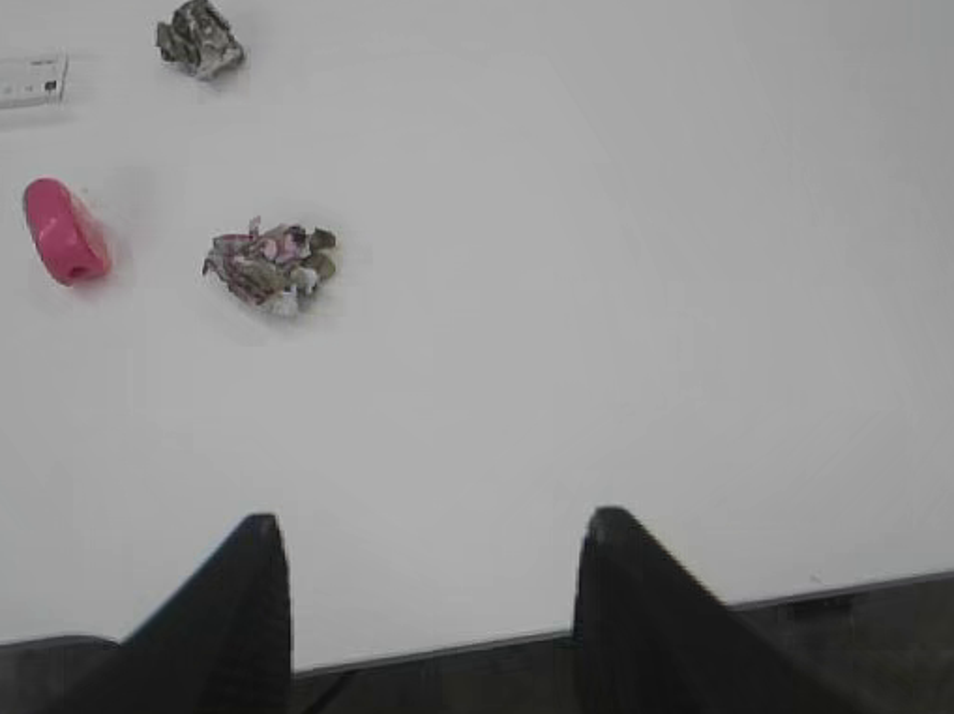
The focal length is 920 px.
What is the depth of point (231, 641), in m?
0.089
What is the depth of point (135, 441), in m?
0.356
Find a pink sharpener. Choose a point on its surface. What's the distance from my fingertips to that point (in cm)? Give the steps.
Where the fingertips would meet: at (427, 537), depth ≈ 12.1 cm
Pink sharpener: at (68, 233), depth ≈ 36.1 cm
Forward = object depth − fingertip depth = 36.1 − 12.1 = 24.0 cm
Right of the fingertips ≈ -14.2 cm
Down from the fingertips ≈ -6.9 cm
Straight-line distance = √(forward² + right² + down²) = √(24.0² + (-14.2)² + (-6.9)²) = 28.7 cm
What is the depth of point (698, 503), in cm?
32.5
